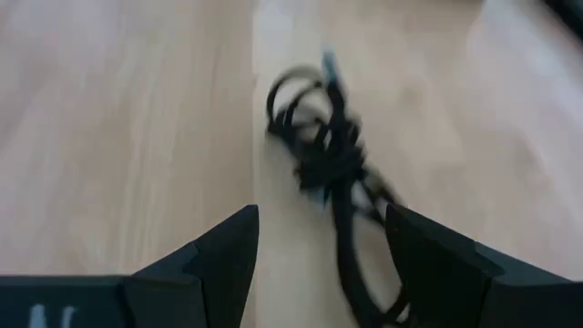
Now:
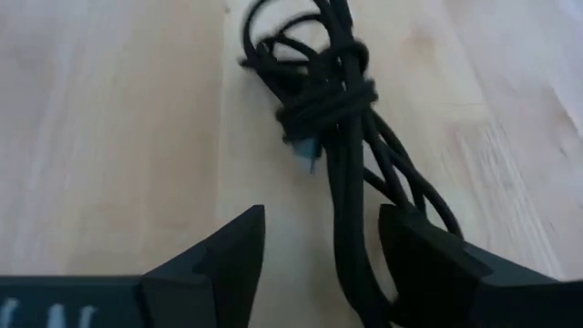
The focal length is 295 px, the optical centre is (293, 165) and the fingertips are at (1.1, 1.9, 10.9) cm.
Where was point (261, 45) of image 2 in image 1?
[280, 117]
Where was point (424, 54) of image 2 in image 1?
[412, 108]
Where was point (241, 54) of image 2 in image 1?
[267, 121]
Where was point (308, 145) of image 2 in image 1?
[320, 195]
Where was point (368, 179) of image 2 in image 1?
[366, 214]
